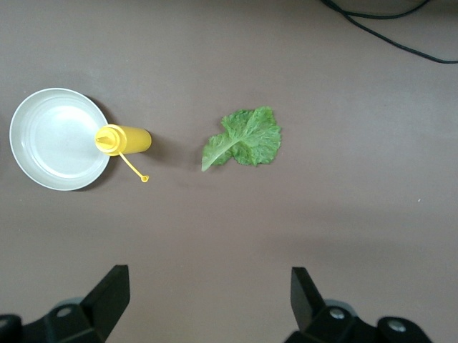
Using column numbers that increase to the right, is the column of the green lettuce leaf the smaller number compared with the translucent yellow squeeze bottle at column 115, row 139?
no

To keep a tool well away from the translucent yellow squeeze bottle at column 115, row 139, on which side of the green lettuce leaf should it wait, right or left in the image?
right

